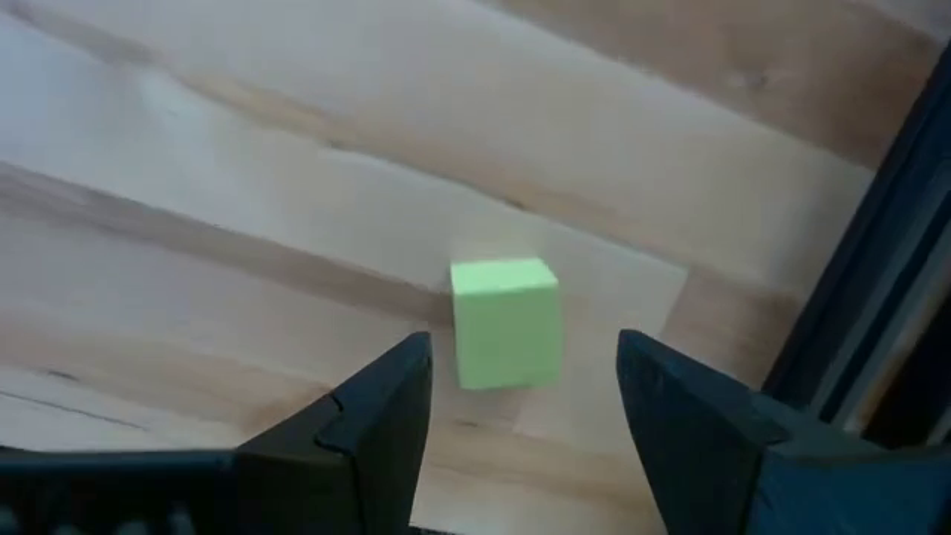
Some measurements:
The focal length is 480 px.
Distance from the end of the fingers to the green cube at pixel [505, 321], please. -> About 30 millimetres from the green cube at pixel [505, 321].
